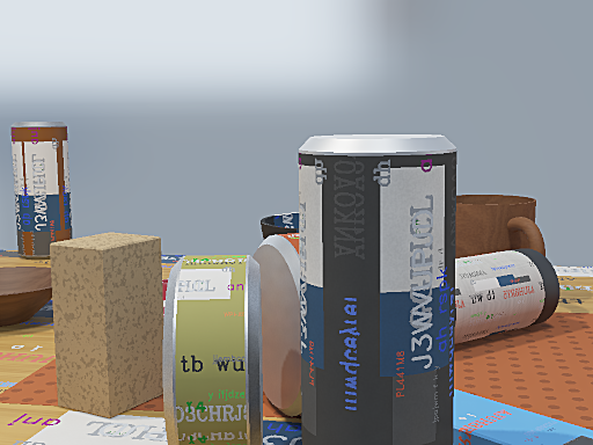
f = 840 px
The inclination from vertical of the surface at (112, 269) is 0 deg.
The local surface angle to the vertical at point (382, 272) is 0 deg.
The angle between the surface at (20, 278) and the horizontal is 42 deg.
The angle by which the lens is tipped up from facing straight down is 82 deg.
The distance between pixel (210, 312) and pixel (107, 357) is 0.105m.
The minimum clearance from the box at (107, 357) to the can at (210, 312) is 0.036m.
